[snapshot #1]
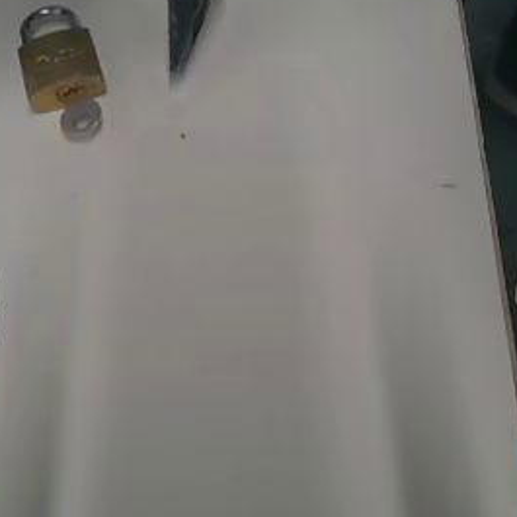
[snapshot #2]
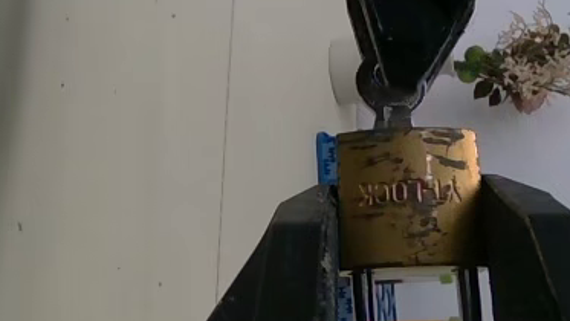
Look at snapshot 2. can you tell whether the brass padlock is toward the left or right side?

right

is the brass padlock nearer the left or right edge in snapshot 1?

left

